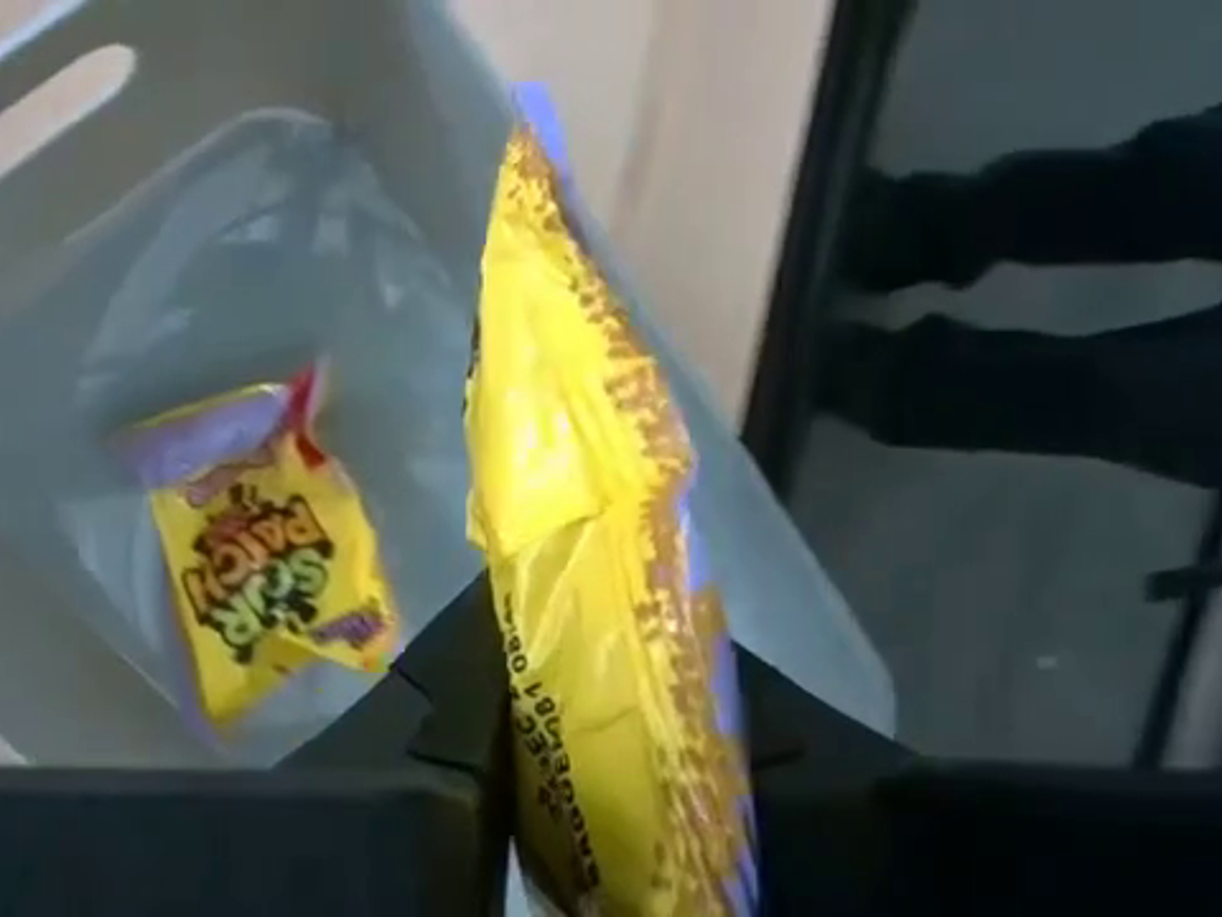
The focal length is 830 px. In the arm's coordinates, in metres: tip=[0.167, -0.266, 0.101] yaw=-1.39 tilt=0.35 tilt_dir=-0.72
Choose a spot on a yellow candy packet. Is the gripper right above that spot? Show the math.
Yellow candy packet: pixel (602, 561)
Where the gripper would land: (417, 484)
Offset right in the picture ~ -0.014 m, after correcting for the viewing angle (in raw pixels, the point is right of the landing spot)
Offset up in the picture ~ 0.018 m, after correcting for the viewing angle (in raw pixels, the point is below the landing spot)
Picture right, in the arm's axes = (cos(yaw), sin(yaw)) = (cos(-1.39), sin(-1.39)) = (0.180, -0.984)
Picture up, in the arm's axes = (-sin(yaw), cos(yaw)) = (0.984, 0.180)
Move = offset right * picture right + offset up * picture up = -0.014 * (0.180, -0.984) + 0.018 * (0.984, 0.180) = (0.015, 0.017) m
New position = tip + move = (0.167, -0.266) + (0.015, 0.017) = (0.182, -0.249) m
Length of the move = sqrt(0.015**2 + 0.017**2) = 0.023 m
Lined up (within 0.02 m)? 0.023 >= 0.02, so no
